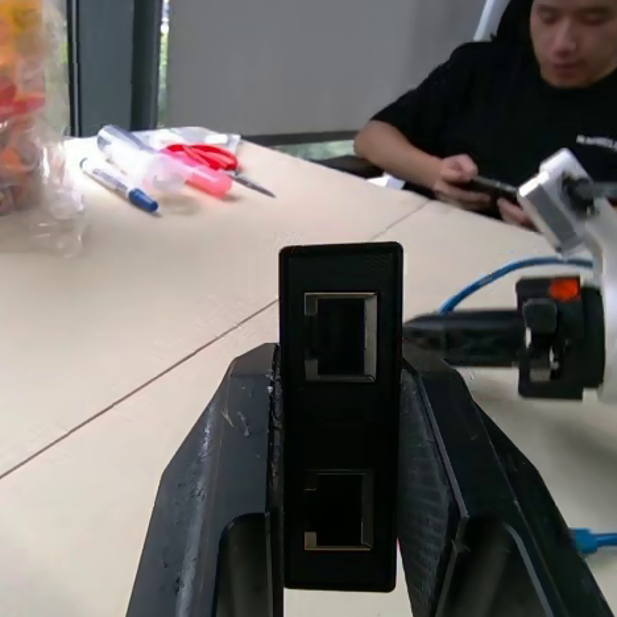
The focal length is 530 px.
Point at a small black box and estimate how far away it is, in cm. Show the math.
Pixel: (340, 397)
Endpoints: (341, 244), (341, 589)
Size in the image = 589 - 244 = 345 px
Real size ≈ 5.5 cm
Distance from the camera = focal length * real size / size in the image = 530 * 5.5 / 345 = 8.4 cm
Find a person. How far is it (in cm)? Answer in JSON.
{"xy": [558, 107], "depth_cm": 87.7}
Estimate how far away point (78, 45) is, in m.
0.685
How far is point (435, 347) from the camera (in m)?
0.294
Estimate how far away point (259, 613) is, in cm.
6.3
